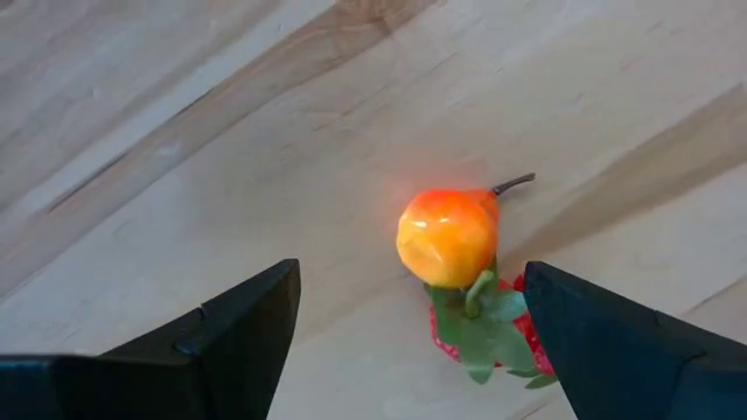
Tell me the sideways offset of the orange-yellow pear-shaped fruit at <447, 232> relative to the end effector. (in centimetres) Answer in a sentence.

My estimate is 1 cm right.

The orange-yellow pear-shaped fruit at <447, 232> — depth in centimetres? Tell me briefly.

11 cm from the camera.

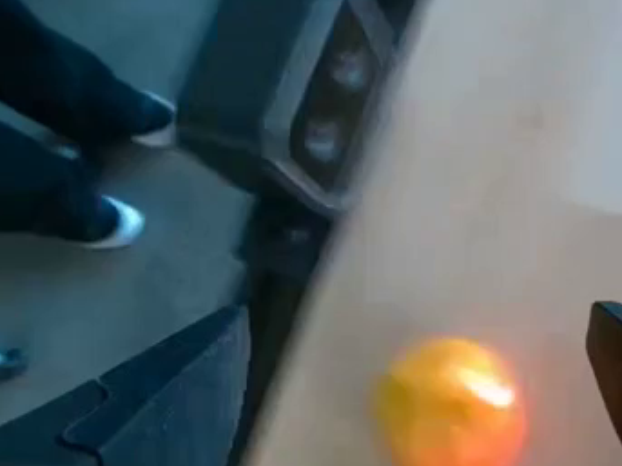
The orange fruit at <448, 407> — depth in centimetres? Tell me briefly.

12 cm from the camera.

